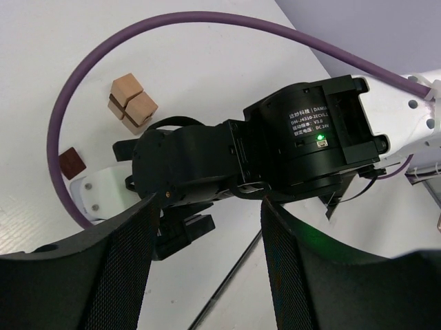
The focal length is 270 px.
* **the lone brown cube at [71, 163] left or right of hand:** left
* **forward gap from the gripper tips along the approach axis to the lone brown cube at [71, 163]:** 15.1 centimeters
